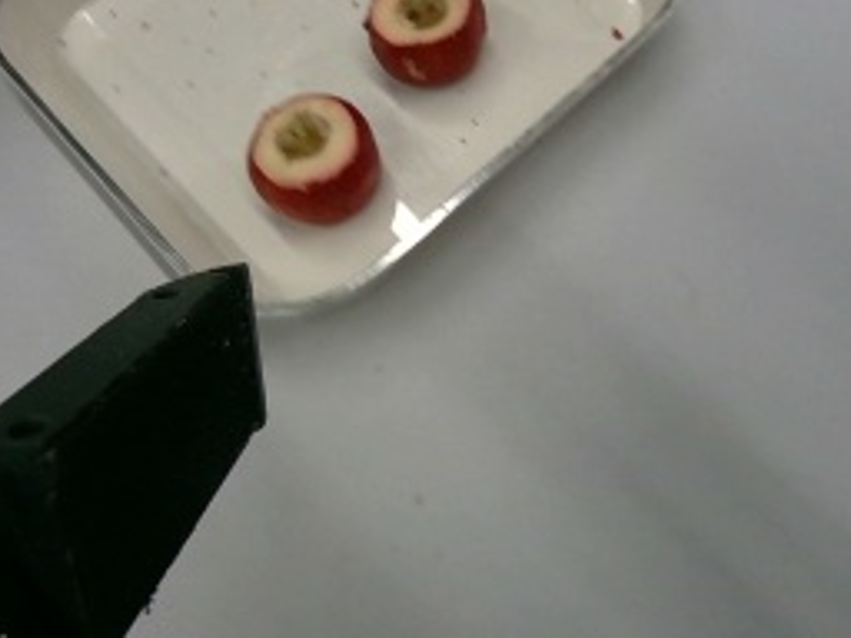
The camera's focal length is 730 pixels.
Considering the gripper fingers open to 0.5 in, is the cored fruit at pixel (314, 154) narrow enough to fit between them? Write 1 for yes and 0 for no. 0
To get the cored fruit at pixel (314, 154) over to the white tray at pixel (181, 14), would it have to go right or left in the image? left
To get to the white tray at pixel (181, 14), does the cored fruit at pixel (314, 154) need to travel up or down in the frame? up
